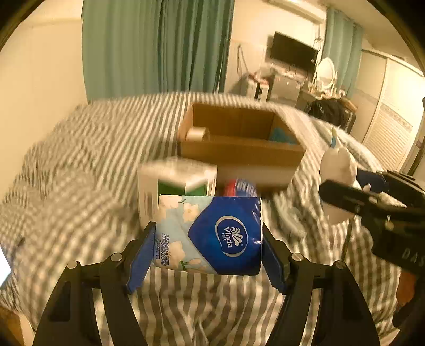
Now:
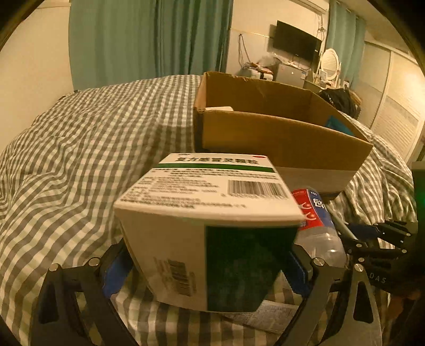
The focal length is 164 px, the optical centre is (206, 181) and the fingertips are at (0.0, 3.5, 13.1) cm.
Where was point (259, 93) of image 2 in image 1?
[232, 117]
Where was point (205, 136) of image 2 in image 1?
[183, 153]
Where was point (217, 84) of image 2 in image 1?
[200, 112]
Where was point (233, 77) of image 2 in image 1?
[214, 106]
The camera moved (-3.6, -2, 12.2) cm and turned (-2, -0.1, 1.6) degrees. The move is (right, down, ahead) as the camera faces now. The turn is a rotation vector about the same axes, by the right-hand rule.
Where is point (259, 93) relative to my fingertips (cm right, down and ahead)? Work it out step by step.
Match in image 1: (232, 117)
Lens distortion: too large to triangulate
Depth by eye ≈ 25.3 cm
Right of the camera ≈ 9.5 cm
Down from the camera ≈ -16.0 cm
Offset = (right, down, depth) - fingertips = (9.5, -16.0, 25.3) - (0.0, 3.5, 13.1) = (9.5, -19.5, 12.2) cm
If I closed now, would that point be between the fingertips? no
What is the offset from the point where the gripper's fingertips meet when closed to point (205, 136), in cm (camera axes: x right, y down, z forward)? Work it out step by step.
Match in image 1: (183, 153)
Lens distortion: small
Without the rotation = (183, 153) rotated by (2, 0.1, -1.6) degrees = (182, 148)
Parallax in x = 182 - 205 = -23 px
Pixels from centre = 182 - 206 = -24 px
Depth = (focal length * move right - pixels from centre * move ahead) / parallax = (164 * (-3.6) - (-24) * 12.2) / (-23) = (-590.4 - (-292.8)) / (-23) = -297.6 / (-23) = 12.9 cm
Right of the camera ≈ -0.1 cm
Down from the camera ≈ -3.7 cm
Offset = (right, down, depth) - fingertips = (-0.1, -3.7, 12.9) - (0.0, 3.5, 13.1) = (-0.1, -7.2, -0.2) cm
If I closed now, would that point be between the fingertips? no
